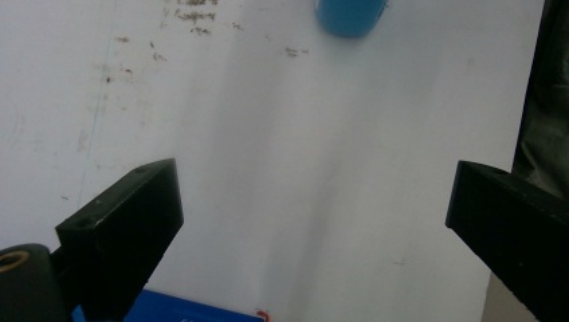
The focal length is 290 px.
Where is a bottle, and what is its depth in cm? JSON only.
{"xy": [348, 16], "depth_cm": 17.8}
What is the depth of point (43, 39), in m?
0.219
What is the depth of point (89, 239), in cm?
6.1
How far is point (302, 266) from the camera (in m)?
0.204
